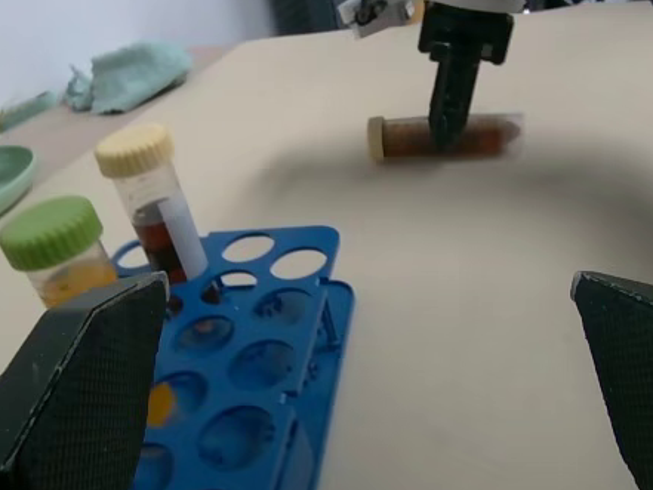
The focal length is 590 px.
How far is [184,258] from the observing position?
0.922ft

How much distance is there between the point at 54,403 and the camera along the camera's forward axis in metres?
0.063

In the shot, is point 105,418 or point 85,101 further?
point 85,101

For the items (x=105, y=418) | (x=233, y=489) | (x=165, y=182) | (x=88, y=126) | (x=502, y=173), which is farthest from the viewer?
(x=88, y=126)

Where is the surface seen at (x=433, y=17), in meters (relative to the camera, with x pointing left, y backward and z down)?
(-0.071, -0.388, -0.153)

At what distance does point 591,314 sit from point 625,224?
0.869 ft

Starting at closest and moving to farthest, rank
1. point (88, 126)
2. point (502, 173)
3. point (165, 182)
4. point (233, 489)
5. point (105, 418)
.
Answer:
point (105, 418) → point (233, 489) → point (165, 182) → point (502, 173) → point (88, 126)

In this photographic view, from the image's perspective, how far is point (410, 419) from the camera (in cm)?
24.4

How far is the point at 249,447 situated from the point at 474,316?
0.139m

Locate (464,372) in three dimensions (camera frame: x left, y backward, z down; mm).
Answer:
(-61, -259, 56)

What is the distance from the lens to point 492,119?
43.1 cm

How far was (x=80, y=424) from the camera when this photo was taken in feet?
0.223

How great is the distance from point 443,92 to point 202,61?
0.560 meters

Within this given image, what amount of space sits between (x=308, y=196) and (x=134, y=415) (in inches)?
13.88

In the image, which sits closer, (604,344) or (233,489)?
(604,344)

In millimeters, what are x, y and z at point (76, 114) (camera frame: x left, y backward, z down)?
(331, -763, -173)

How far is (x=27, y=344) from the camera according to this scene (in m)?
0.070

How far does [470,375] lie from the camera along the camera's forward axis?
0.257m

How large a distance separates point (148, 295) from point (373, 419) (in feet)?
0.583

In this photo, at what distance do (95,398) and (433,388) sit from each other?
20.3 centimetres

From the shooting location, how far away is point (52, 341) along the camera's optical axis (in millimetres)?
69

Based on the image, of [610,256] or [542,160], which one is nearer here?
[610,256]

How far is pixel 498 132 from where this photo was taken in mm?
427
